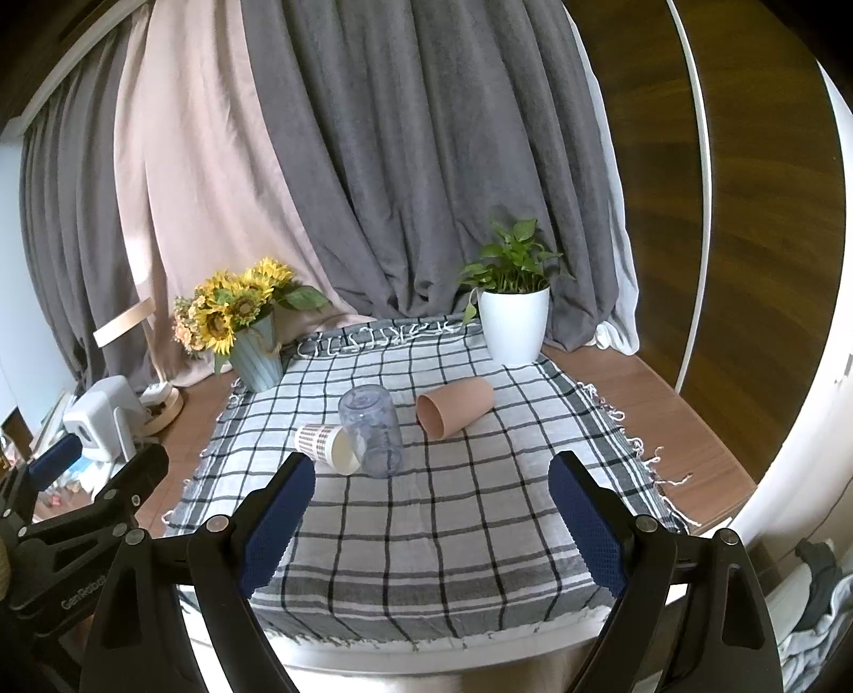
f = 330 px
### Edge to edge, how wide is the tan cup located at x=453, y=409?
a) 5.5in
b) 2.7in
b

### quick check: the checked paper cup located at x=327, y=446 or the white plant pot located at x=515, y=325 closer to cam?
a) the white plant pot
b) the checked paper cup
b

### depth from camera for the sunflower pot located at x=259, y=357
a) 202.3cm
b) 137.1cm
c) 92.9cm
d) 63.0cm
d

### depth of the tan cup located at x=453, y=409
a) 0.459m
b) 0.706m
a

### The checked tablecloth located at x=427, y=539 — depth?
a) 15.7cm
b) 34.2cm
b

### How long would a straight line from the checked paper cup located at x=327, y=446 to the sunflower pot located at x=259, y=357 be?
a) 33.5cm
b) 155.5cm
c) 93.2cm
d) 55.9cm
a

